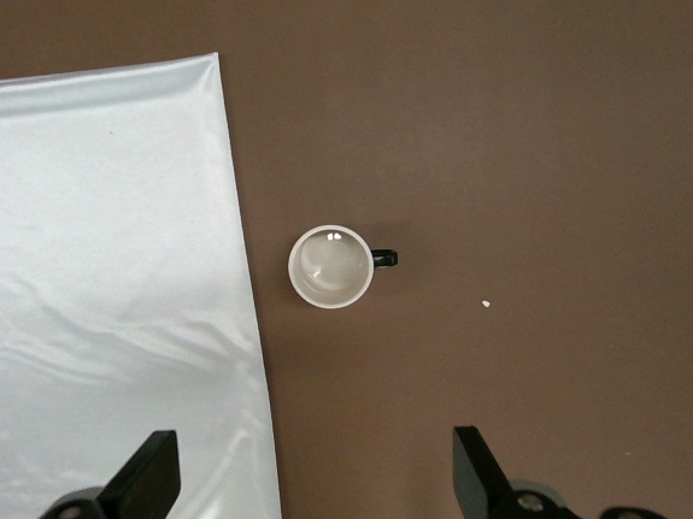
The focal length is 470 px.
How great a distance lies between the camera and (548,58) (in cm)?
57.8

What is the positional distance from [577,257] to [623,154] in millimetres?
141

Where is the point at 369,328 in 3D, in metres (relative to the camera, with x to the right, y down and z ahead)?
(0.030, 0.091, 0.620)

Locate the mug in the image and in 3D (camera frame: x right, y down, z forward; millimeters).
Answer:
[333,266], at (-17, 10, 609)

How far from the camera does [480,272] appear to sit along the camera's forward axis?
610 millimetres

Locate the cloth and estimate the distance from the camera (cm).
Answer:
[92, 276], 61.1 cm

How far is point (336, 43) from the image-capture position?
1.893 ft

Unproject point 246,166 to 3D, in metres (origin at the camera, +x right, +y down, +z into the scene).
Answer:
(-0.127, -0.118, 0.595)

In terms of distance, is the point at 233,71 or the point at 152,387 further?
the point at 152,387

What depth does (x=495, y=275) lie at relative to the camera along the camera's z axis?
2.002 ft

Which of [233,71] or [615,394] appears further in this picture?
[615,394]

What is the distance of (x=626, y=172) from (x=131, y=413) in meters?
0.729

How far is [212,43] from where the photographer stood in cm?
57.7

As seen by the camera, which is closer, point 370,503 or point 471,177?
point 471,177

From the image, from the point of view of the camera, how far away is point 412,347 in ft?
2.041

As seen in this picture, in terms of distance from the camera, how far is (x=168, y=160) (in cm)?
59.3

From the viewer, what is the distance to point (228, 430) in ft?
2.077

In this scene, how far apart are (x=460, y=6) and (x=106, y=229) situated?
52.8 cm

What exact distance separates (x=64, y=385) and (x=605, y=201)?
76.0 cm
